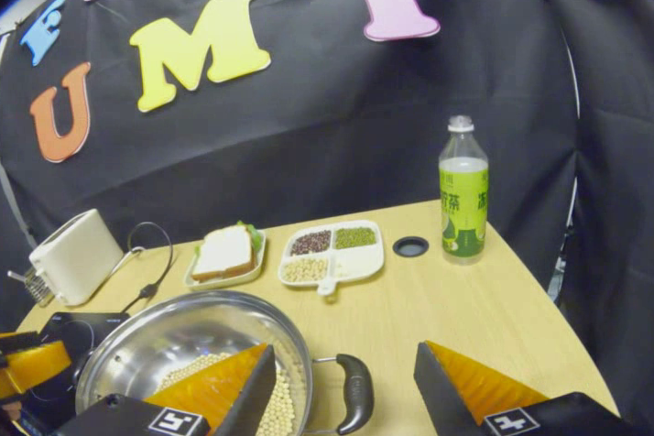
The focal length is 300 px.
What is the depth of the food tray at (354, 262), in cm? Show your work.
Real span ≈ 16.6 cm
Opposite edges: (278, 267), (384, 250)
Apparent span = sqrt((384 - 278)^2 + (267 - 250)^2) = 107 px
Distance = focal length * real span / apparent span = 300 * 16.6 / 107 = 46.5 cm
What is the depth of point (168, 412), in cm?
6.6
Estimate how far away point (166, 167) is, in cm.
64.3
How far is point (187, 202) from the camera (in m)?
0.698
